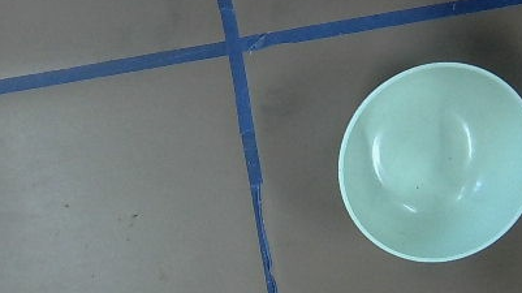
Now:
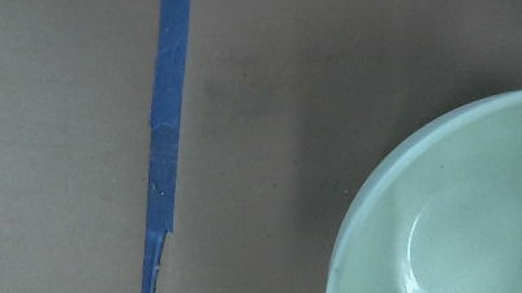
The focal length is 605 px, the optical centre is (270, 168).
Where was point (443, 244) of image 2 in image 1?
[397, 154]
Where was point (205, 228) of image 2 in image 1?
[278, 176]
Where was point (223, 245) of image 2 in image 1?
[289, 183]
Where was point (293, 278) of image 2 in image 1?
[327, 190]
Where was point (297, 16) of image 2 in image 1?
[296, 64]
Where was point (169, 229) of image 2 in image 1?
[261, 181]
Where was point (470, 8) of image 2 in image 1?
[377, 37]
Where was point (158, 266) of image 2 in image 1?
[260, 201]
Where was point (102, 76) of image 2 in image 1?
[212, 116]
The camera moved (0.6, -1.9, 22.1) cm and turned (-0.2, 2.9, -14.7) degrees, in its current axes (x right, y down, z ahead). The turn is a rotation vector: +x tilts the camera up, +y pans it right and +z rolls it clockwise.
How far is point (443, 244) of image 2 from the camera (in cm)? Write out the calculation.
Same point in image 1: (397, 154)
Lens distortion: small
Corrected for the turn = (397, 154) rotated by (0.2, -2.9, 14.7) degrees = (365, 181)
Parallax in x = 365 - 443 = -78 px
Pixels from centre = 365 - 270 = 95 px
Depth = (focal length · move right - pixels from centre · move ahead) / parallax = (605 · 0.6 - 95 · 22.1) / (-78) = (363 - 2099.5) / (-78) = -1736.5 / (-78) = 22.3 cm
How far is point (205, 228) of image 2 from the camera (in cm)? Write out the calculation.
Same point in image 1: (278, 176)
Lens distortion: small
Corrected for the turn = (278, 176) rotated by (0.2, -2.9, 14.7) degrees = (246, 172)
Parallax in y = 172 - 228 = -56 px
Pixels from centre = 172 - 168 = 4 px
Depth = (focal length · move down - pixels from centre · move ahead) / parallax = (605 · (-1.9) - 4 · 22.1) / (-56) = (-1149.5 - 88.4) / (-56) = -1237.9 / (-56) = 22.1 cm
